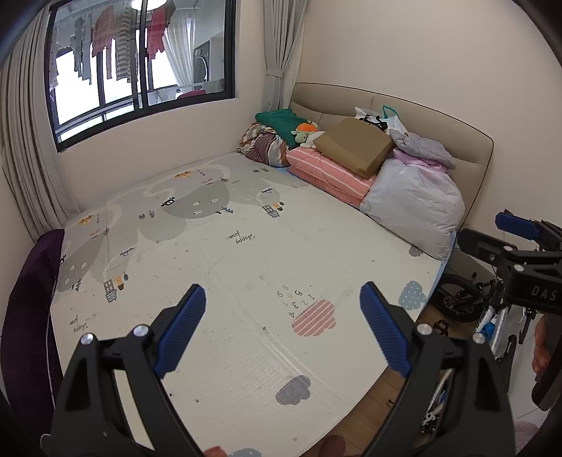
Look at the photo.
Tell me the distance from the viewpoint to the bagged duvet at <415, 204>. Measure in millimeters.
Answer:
837 mm from the camera.
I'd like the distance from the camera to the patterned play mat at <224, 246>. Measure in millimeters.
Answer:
The camera is 850 mm from the patterned play mat at <224, 246>.
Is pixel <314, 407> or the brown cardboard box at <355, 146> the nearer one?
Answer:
Going with pixel <314, 407>.
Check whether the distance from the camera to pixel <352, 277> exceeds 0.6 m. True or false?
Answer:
true
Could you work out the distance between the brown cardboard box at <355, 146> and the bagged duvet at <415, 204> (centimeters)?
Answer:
I get 45.7 cm.
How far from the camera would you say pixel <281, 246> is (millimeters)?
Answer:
Pixel <281, 246> sits about 885 mm away.
